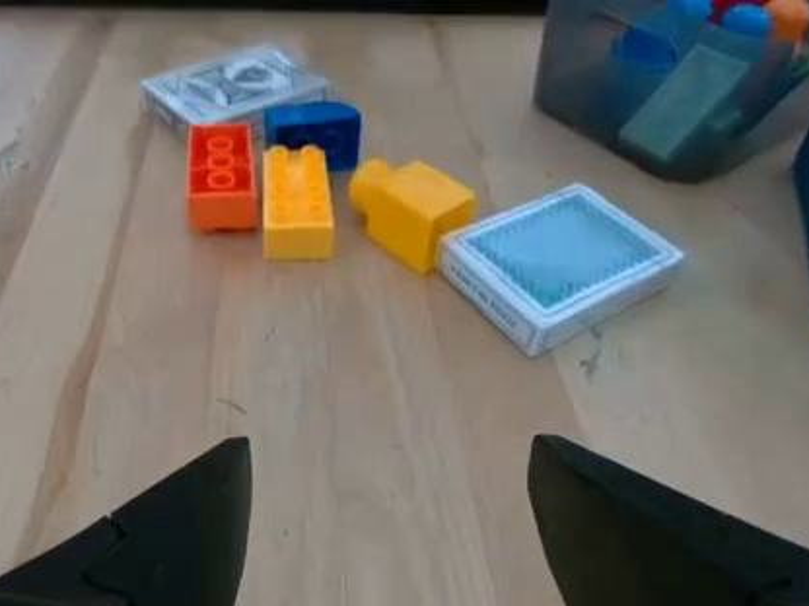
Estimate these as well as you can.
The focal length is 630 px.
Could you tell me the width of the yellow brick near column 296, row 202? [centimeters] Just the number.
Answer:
3.0
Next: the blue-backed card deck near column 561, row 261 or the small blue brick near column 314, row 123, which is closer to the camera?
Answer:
blue-backed card deck
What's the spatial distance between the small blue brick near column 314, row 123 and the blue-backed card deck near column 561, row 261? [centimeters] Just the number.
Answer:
14.1
